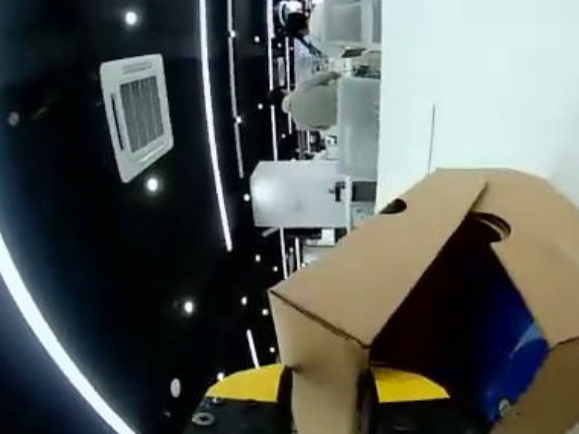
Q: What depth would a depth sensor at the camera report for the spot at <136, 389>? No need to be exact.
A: about 2.6 m
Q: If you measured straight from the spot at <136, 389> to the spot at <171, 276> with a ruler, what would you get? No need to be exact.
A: about 1.3 m
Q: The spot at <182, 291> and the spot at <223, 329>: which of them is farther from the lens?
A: the spot at <223, 329>
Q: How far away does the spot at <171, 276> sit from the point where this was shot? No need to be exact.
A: about 3.5 m
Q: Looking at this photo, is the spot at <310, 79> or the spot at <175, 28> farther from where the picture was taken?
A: the spot at <175, 28>
